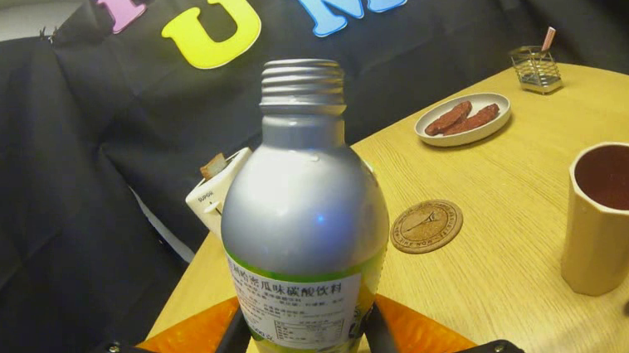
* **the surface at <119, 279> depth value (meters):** 0.61
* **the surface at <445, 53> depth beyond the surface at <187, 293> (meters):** 0.26
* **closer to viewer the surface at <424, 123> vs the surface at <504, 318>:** surface at <504, 318>
